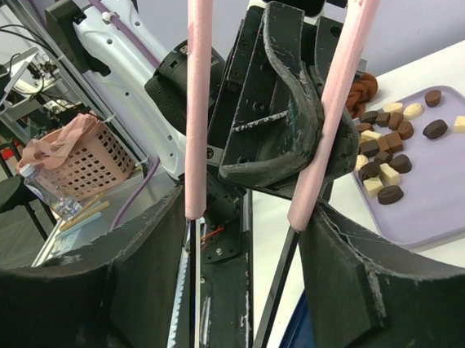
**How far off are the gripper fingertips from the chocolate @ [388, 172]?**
about 43.3 cm

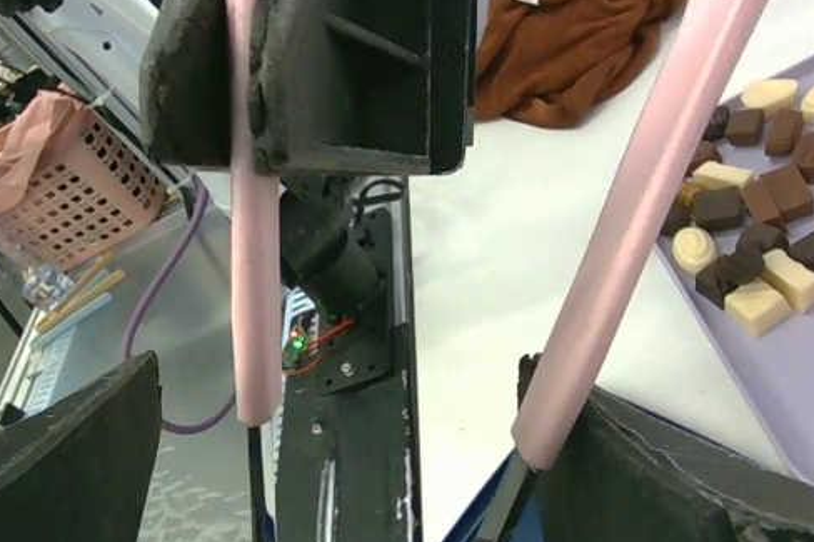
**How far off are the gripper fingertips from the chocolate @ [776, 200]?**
about 40.8 cm

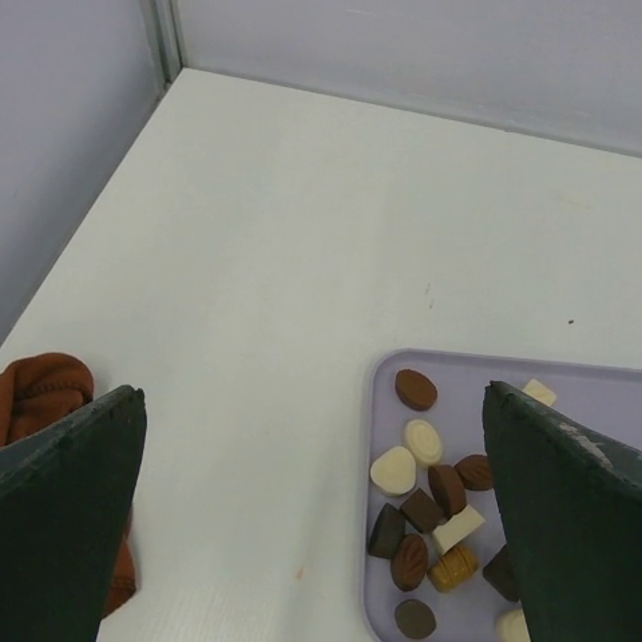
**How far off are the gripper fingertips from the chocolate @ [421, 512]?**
about 27.1 cm

